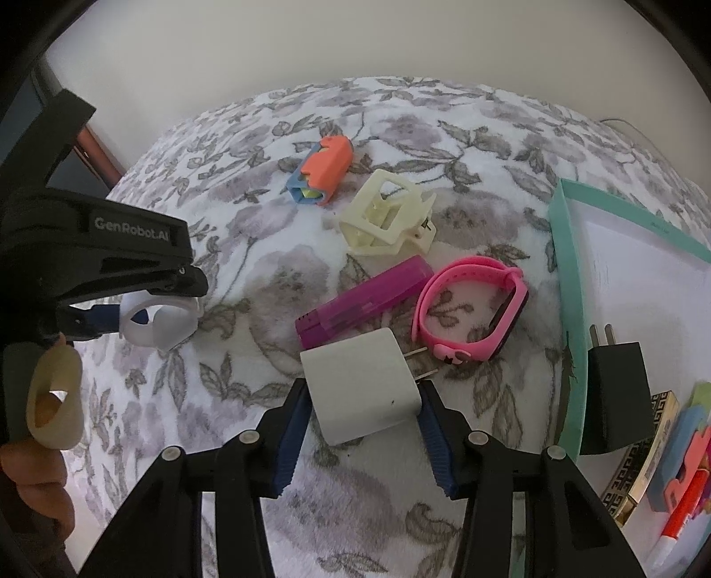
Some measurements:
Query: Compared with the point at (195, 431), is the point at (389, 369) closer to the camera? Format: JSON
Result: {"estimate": true}
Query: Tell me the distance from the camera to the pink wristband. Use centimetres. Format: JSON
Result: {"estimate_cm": 14.1}
